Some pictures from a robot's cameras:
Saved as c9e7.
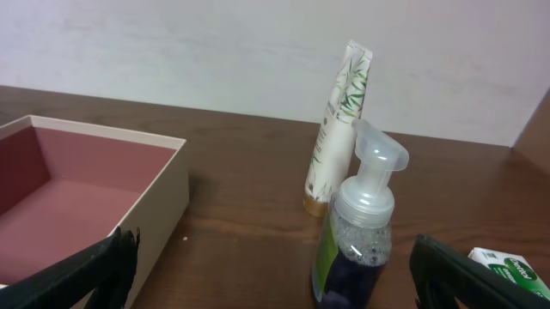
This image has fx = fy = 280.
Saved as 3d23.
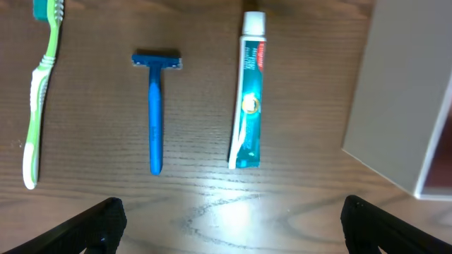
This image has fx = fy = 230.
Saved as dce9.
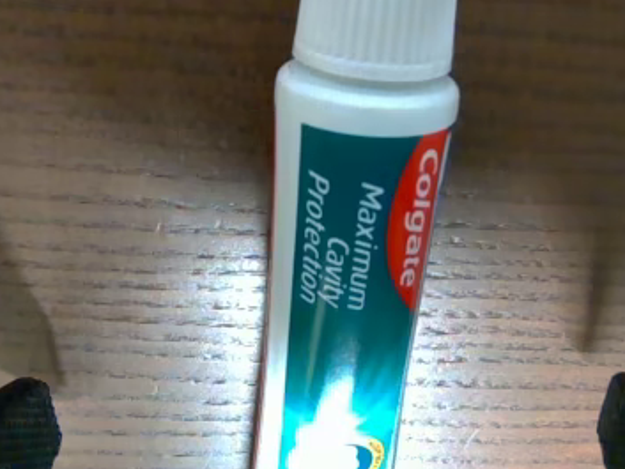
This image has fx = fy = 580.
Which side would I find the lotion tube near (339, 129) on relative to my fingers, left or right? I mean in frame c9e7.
right
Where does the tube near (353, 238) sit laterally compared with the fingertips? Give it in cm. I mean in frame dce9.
0.6 centimetres right
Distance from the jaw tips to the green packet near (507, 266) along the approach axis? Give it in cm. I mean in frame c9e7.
13.9 centimetres
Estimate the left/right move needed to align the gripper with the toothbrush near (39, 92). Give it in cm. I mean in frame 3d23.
16.3 centimetres left
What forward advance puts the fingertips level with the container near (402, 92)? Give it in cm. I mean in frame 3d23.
9.1 centimetres
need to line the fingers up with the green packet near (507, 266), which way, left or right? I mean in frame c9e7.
right
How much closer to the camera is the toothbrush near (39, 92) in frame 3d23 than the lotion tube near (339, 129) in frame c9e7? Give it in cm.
9.7 centimetres
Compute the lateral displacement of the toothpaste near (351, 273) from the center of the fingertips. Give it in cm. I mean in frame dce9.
0.5 centimetres right
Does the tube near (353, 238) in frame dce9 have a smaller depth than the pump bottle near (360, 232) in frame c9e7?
yes
